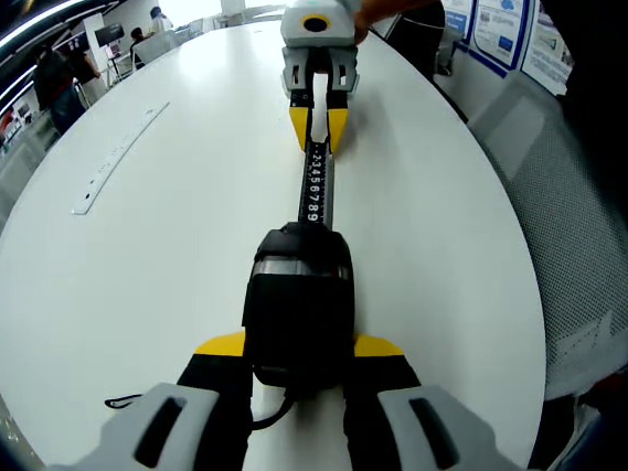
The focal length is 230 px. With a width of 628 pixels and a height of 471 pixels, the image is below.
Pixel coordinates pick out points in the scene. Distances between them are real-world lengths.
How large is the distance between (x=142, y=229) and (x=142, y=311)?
0.09 metres

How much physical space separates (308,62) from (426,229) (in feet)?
0.71

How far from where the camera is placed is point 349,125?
0.937 feet

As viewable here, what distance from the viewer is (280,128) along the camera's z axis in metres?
0.28

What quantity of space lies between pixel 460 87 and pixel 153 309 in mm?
2923

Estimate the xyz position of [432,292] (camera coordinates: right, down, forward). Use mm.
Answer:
(96, 47, 168)

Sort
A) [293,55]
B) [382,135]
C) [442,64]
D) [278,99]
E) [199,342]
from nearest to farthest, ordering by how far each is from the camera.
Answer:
1. [199,342]
2. [293,55]
3. [382,135]
4. [278,99]
5. [442,64]

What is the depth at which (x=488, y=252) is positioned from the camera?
187mm

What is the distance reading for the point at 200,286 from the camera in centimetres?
16.8

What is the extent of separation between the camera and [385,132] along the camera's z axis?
0.917 ft

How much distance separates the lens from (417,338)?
0.15 meters

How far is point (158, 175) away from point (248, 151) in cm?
12.1

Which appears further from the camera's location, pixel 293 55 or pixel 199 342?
pixel 293 55

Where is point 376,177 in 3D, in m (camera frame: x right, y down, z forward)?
(0.066, -0.061, 0.233)

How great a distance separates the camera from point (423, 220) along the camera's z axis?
0.21 meters

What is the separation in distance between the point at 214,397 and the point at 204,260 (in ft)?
0.46

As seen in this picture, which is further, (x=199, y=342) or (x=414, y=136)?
(x=414, y=136)

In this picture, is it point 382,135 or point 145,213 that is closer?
point 145,213

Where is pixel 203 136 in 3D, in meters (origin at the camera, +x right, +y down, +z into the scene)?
(-0.153, -0.138, 0.277)

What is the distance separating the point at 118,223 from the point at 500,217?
447 mm

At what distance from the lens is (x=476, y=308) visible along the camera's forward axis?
15.9 centimetres

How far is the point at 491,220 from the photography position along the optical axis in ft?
0.68

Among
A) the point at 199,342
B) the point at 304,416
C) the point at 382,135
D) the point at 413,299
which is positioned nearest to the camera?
the point at 304,416
